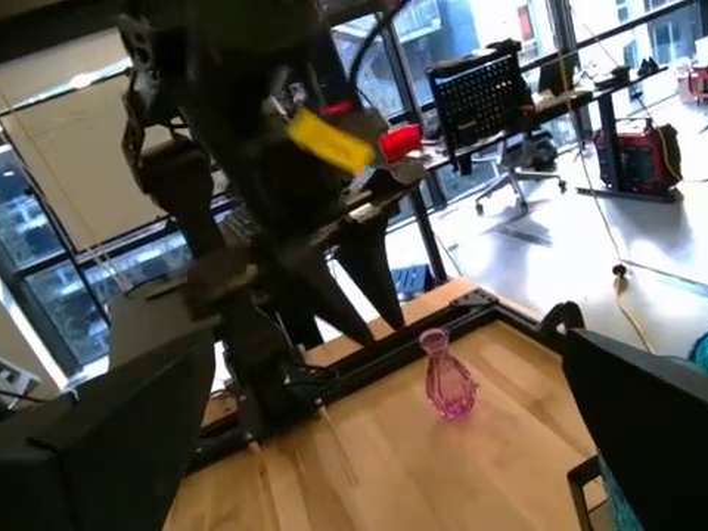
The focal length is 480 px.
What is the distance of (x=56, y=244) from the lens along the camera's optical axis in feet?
10.647

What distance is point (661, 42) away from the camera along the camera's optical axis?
4.284 m

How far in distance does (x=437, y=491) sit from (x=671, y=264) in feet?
7.489

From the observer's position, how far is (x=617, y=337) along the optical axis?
1.942 meters

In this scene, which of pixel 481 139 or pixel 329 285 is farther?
pixel 481 139

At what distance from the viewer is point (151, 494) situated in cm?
7.8

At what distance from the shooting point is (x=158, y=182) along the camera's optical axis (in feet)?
1.731

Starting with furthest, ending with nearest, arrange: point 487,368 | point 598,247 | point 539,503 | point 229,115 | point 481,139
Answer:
point 598,247 → point 481,139 → point 487,368 → point 539,503 → point 229,115

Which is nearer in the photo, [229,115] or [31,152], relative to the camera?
[229,115]

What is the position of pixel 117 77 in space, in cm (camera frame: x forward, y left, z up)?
(280.6, 140.8, 111.8)

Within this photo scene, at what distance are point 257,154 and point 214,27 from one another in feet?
0.246

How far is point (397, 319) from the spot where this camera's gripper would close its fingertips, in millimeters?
201

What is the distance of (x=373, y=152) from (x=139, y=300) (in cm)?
124.7

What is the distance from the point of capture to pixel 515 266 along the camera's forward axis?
2.802 m

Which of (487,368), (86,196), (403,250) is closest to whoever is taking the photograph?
(487,368)

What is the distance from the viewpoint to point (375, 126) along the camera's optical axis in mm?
263

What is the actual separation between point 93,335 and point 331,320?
145.61 inches

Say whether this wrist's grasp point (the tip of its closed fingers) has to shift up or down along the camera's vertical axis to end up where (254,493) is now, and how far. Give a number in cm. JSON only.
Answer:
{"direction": "down", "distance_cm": 26.5}

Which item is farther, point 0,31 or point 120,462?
point 0,31

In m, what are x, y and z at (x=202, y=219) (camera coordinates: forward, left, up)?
(0.568, 0.180, 0.056)

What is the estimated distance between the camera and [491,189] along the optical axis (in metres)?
3.769

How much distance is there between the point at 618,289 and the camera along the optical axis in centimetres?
223.5

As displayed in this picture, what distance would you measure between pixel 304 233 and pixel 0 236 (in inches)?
145.48

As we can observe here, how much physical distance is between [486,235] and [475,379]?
9.331ft

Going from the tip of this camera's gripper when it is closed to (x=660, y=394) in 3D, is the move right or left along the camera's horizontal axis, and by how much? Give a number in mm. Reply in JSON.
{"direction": "right", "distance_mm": 41}

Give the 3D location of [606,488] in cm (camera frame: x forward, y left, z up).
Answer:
(23.6, -12.6, -11.1)

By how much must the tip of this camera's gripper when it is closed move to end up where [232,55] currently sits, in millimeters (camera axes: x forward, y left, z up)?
(127, 70, 123)
